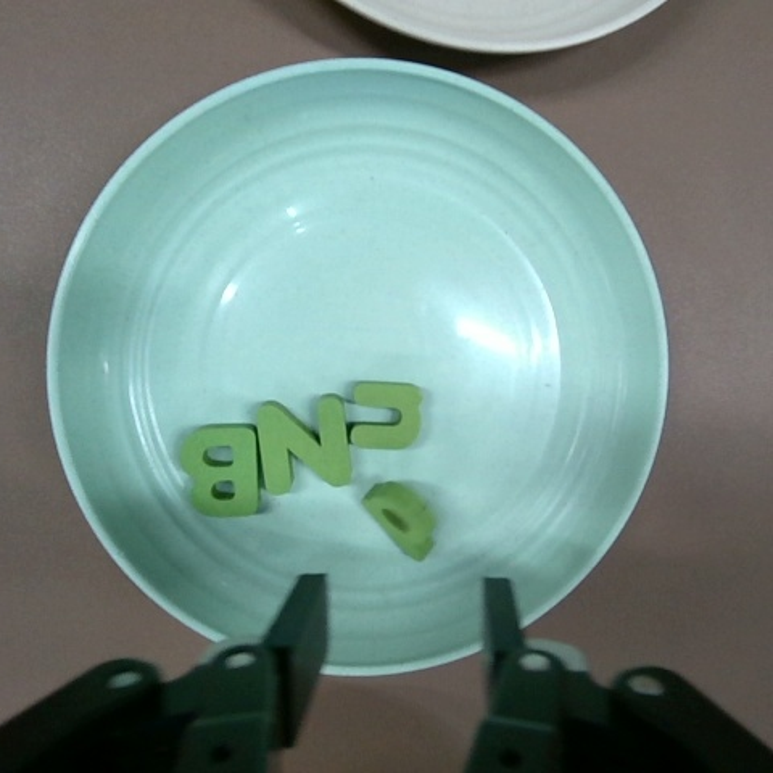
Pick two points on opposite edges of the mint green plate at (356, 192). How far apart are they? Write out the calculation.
Actual span ~ 19.6 cm
Edge pixels: (62, 276), (655, 452)
Span in pixels = sqrt((655 - 62)**2 + (452 - 276)**2) = 619 px
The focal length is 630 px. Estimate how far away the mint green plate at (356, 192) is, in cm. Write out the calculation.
Depth = focal length * actual span / span in pixels = 630 * 19.6 / 619 = 19.9 cm
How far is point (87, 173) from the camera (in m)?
0.203
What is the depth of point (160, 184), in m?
0.187
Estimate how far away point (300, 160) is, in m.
0.203
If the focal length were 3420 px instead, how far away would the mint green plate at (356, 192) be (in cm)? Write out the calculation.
Depth = focal length * actual span / span in pixels = 3420 * 19.6 / 619 = 108.3 cm
